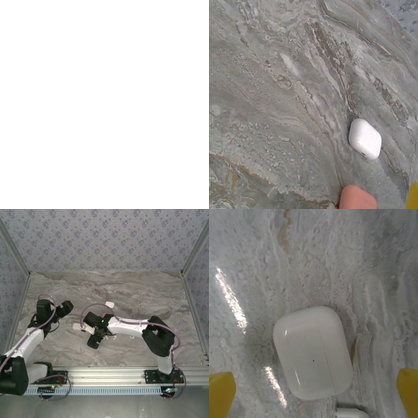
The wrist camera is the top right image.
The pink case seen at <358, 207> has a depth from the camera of 12.2 in.
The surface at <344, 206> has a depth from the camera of 12.0 in.
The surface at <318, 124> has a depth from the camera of 12.7 in.
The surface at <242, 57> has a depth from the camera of 10.2 in.
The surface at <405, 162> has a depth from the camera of 18.5 in.
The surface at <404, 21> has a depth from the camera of 24.6 in.
